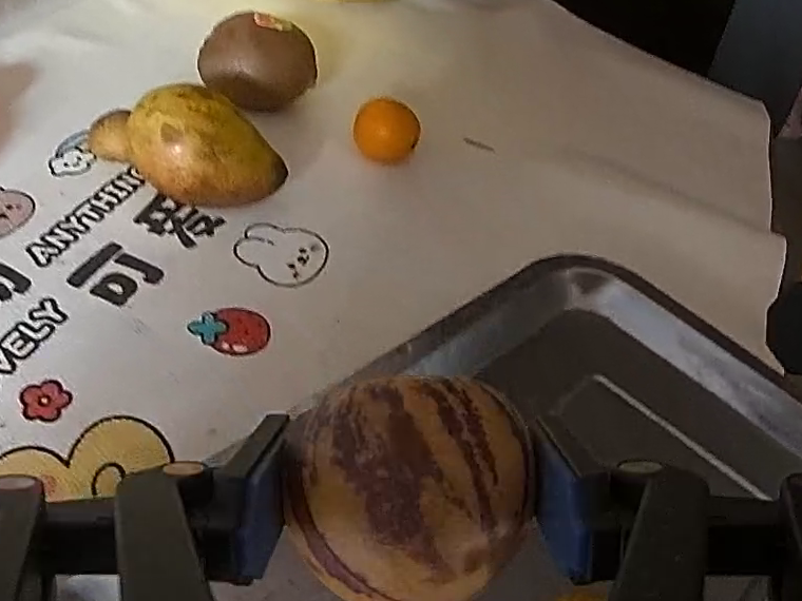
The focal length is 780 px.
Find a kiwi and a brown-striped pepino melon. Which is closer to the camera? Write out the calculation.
Kiwi: at (255, 59), depth ≈ 40.3 cm
Brown-striped pepino melon: at (405, 465), depth ≈ 12.4 cm
Depths: 12.4 < 40.3
Closer: brown-striped pepino melon
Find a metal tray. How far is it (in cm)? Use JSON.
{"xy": [670, 359], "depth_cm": 32.8}
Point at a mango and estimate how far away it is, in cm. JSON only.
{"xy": [205, 142], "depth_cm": 32.3}
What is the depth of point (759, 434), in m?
0.301
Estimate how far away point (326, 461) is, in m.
0.127
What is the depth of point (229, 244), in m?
0.338
